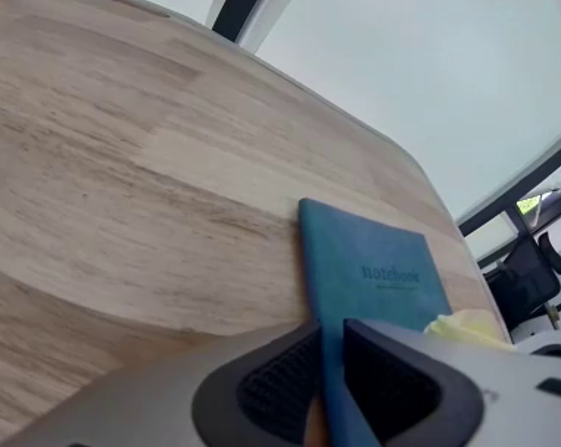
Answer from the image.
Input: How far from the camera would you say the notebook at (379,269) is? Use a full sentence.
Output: The camera is separated from the notebook at (379,269) by 0.146 m.
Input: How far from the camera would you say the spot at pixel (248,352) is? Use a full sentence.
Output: The camera is separated from the spot at pixel (248,352) by 0.077 m.
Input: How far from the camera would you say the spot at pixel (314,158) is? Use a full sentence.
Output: The camera is separated from the spot at pixel (314,158) by 0.219 m.
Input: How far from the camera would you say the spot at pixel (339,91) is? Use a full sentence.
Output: The camera is separated from the spot at pixel (339,91) by 0.711 m.
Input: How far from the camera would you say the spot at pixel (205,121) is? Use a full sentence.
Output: The camera is separated from the spot at pixel (205,121) by 0.167 m.
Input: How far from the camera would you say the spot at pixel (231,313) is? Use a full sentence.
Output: The camera is separated from the spot at pixel (231,313) by 0.099 m.
